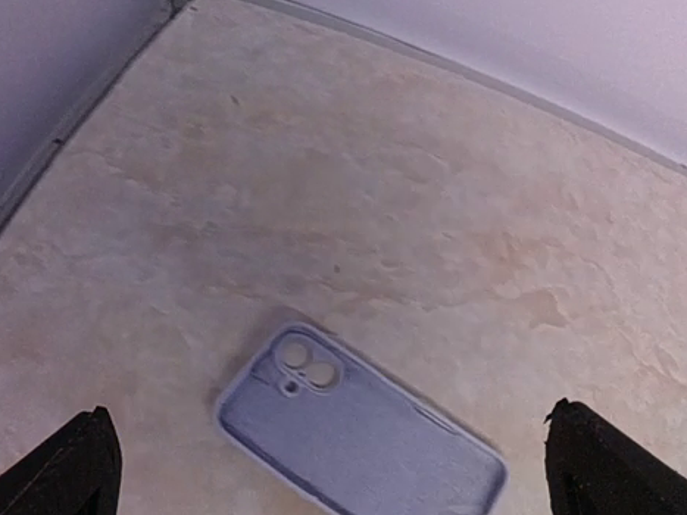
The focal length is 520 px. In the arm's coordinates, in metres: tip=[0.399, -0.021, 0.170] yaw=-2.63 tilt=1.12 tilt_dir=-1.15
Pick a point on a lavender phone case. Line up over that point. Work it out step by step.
Lavender phone case: at (349, 439)
Spot straight below the gripper: (269, 494)
Error right in the picture ~ 0.039 m
Error up in the picture ~ 0.029 m
Picture right, in the arm's axes = (cos(yaw), sin(yaw)) = (cos(-2.63), sin(-2.63)) = (-0.872, -0.490)
Picture up, in the arm's axes = (-sin(yaw), cos(yaw)) = (0.490, -0.872)
Move = error right * picture right + error up * picture up = 0.039 * (-0.872, -0.490) + 0.029 * (0.490, -0.872) = (-0.020, -0.044) m
Target = tip + move = (0.399, -0.021) + (-0.020, -0.044) = (0.379, -0.065) m
Length of the move = sqrt((-0.020)**2 + (-0.044)**2) = 0.048 m
Lined up already (within 0.02 m)? 0.048 >= 0.02, so no
